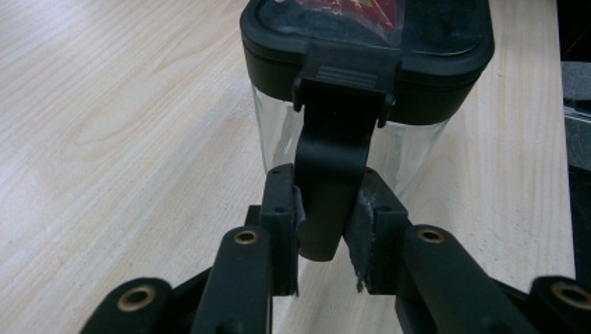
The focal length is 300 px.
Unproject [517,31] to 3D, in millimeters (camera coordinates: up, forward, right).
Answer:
(112, 246, 182)

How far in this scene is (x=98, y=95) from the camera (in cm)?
19.9

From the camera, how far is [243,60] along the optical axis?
220 millimetres

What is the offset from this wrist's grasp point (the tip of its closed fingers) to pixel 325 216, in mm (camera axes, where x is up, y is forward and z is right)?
(-7, -27, -1)

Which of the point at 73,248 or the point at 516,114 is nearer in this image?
the point at 73,248

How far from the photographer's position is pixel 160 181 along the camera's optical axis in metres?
0.162

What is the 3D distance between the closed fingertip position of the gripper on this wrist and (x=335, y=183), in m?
0.035

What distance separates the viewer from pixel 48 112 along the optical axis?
190 millimetres

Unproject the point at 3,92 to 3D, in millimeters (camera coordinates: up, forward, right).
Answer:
(50, 199, -194)

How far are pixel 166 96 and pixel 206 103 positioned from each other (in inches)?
1.11

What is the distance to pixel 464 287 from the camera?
5.4cm

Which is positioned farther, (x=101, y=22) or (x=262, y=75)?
(x=101, y=22)

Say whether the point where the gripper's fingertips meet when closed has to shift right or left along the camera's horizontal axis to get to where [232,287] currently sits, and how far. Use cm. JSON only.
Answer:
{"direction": "left", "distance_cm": 2.2}

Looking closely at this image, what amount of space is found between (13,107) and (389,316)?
250 millimetres

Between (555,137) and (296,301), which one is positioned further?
(555,137)

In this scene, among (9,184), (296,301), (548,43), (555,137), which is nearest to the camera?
(296,301)

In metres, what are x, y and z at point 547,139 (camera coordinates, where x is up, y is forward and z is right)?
(0.017, 0.183, 0.153)

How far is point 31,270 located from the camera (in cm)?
13.5

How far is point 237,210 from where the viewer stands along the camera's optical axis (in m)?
0.153

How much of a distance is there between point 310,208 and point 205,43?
194 mm

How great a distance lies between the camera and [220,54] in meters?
0.223

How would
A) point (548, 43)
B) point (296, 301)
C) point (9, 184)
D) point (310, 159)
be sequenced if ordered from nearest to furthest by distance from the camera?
point (310, 159) < point (296, 301) < point (9, 184) < point (548, 43)

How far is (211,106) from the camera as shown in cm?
19.4

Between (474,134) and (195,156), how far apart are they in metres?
0.167

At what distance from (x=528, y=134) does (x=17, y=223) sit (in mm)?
287

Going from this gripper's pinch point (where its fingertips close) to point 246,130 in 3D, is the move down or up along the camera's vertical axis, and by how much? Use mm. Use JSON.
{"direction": "up", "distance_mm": 30}

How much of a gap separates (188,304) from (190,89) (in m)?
0.167
